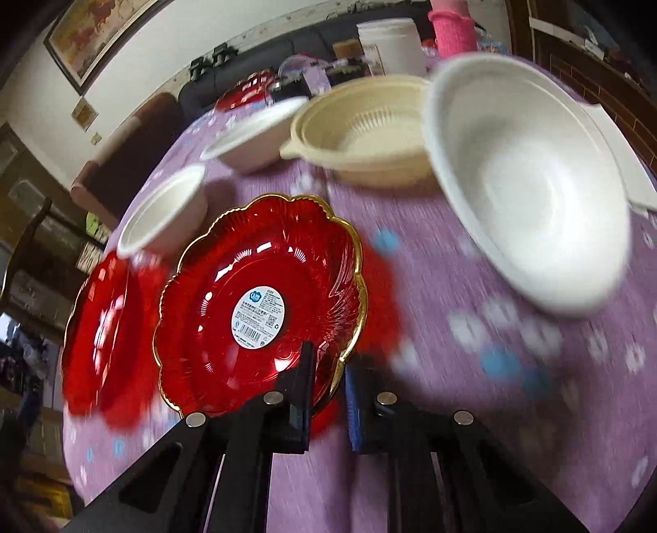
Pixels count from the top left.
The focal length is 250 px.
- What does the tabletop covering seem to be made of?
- Fabric
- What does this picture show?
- A black gripper reaches toward dishes and bowls on a table covered with a patterned cloth, with chairs and a framed picture in the background.
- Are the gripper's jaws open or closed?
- The gripper's jaws are open.
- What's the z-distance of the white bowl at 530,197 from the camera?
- around 12.1 centimetres
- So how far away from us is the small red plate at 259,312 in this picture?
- around 15.8 centimetres
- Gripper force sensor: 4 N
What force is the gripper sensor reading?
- 4 N
